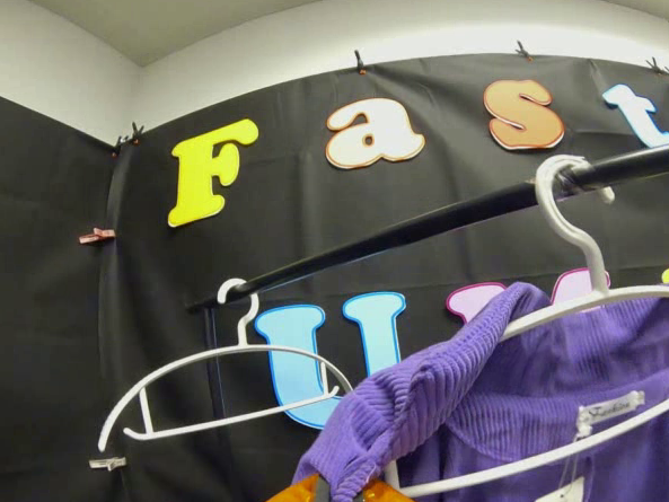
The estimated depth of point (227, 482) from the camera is 66.2 centimeters.
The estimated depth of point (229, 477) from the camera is 65.1 centimeters.
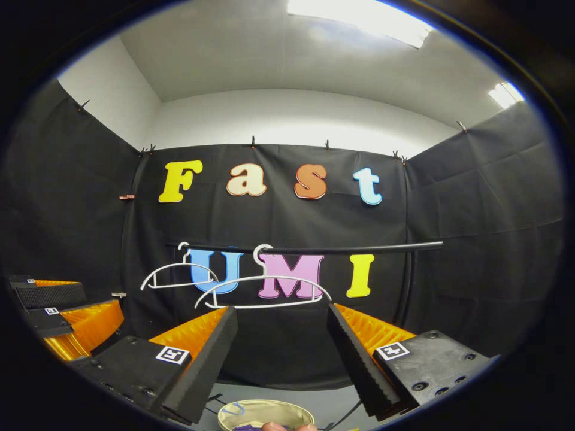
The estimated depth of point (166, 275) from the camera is 90.4 centimeters.
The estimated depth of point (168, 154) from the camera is 110.0 centimeters.
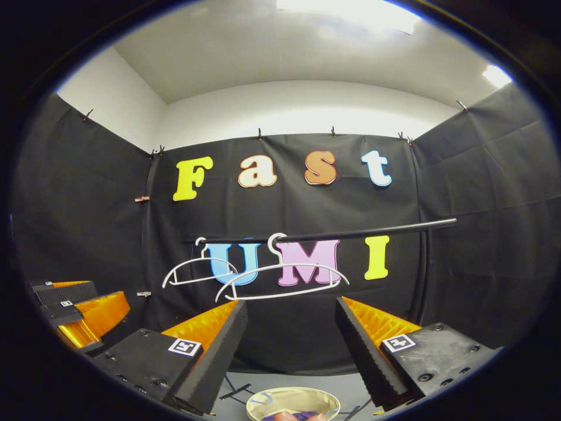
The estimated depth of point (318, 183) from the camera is 108.3 centimeters.
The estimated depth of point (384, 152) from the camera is 112.4 centimeters.
